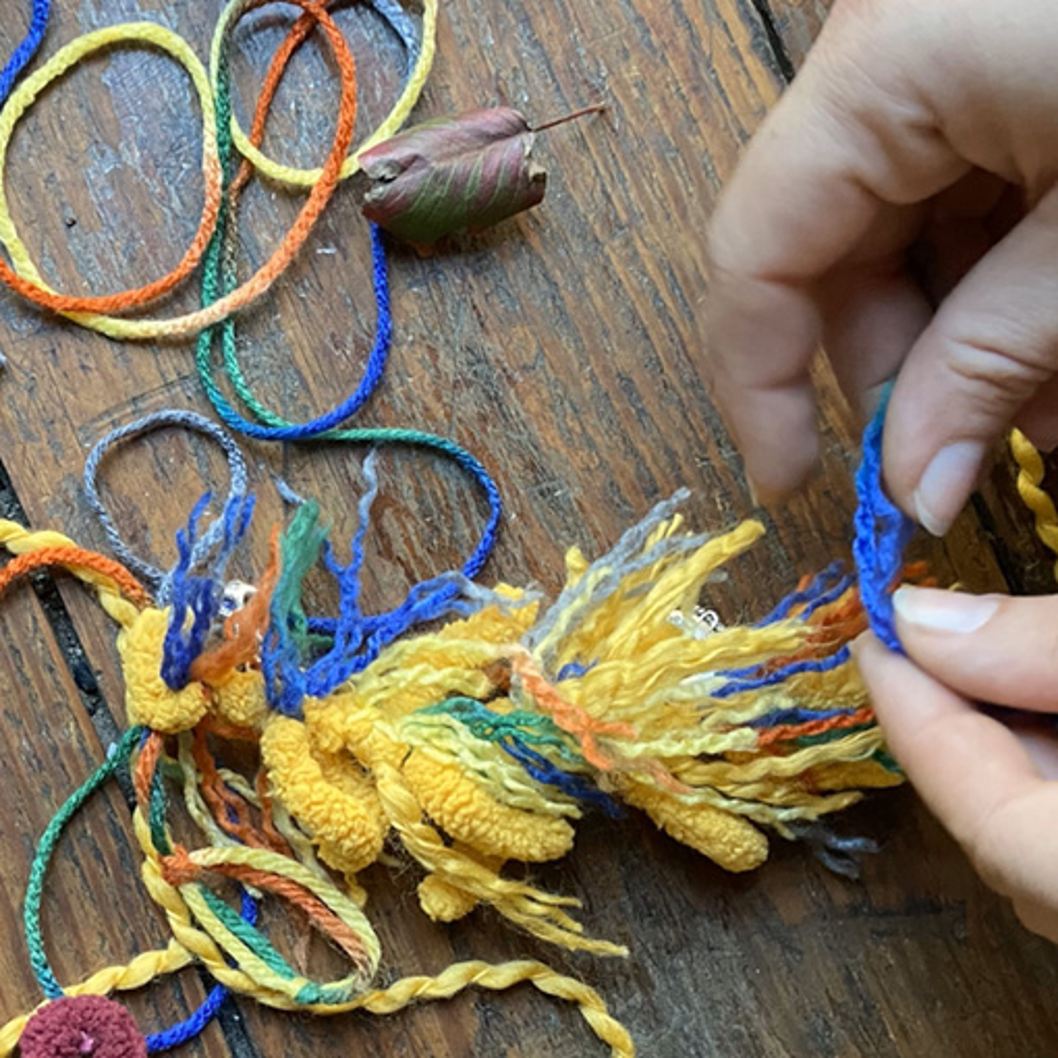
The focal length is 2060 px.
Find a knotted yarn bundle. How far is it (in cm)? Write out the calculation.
Position in the image: (509, 706)
Edge pixels: (129, 685), (876, 729)
Apparent span = √((876 - 129)² + (729 - 685)²) = 748 px
True span ≈ 13.0 cm
Depth = focal length × true span / apparent span = 2060 × 13.0 / 748 = 35.8 cm
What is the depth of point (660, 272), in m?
0.377
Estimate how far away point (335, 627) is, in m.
0.368
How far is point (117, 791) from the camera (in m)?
0.369
